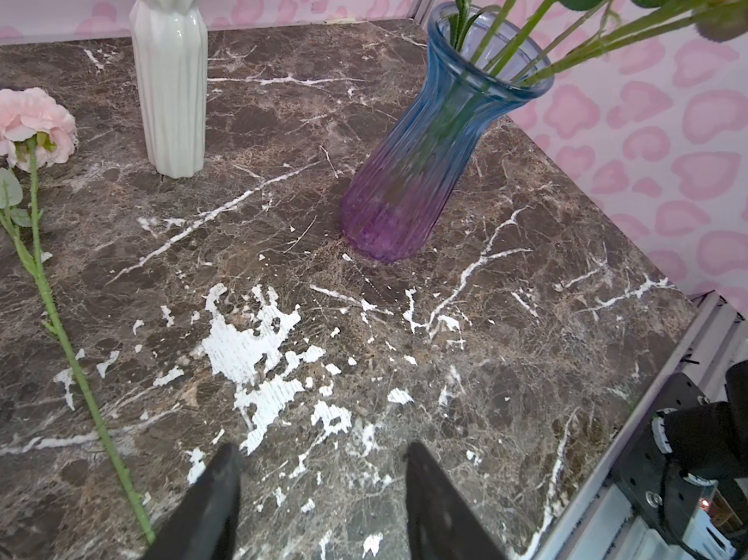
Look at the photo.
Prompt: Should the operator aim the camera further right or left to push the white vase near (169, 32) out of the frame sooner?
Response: right

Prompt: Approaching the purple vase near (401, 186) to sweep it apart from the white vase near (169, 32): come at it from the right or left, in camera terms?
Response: left

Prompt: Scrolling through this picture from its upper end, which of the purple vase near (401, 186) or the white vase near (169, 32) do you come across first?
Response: the white vase

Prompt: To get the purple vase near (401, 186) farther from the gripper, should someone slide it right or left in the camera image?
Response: right

